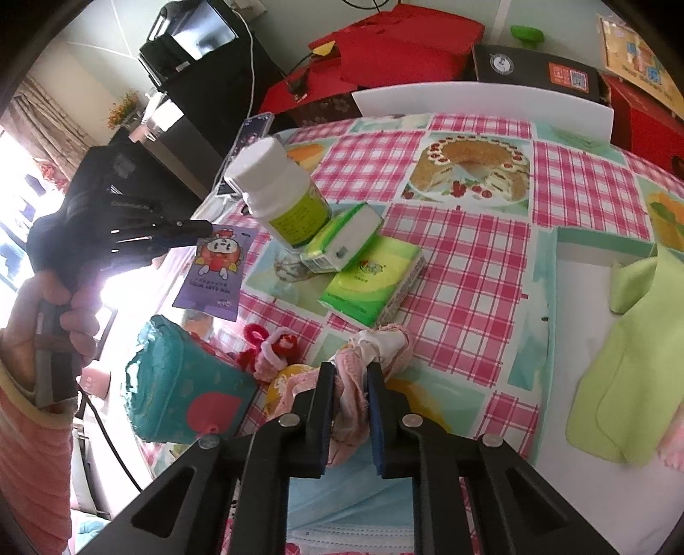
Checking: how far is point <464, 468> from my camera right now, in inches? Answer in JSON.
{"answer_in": 2.5}

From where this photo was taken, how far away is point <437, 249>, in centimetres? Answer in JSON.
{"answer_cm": 18.1}

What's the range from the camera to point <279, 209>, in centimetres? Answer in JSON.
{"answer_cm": 18.6}

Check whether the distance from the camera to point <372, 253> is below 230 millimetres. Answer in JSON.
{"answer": true}

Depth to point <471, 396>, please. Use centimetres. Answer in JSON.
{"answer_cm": 12.7}

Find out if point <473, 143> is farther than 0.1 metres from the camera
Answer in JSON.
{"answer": true}

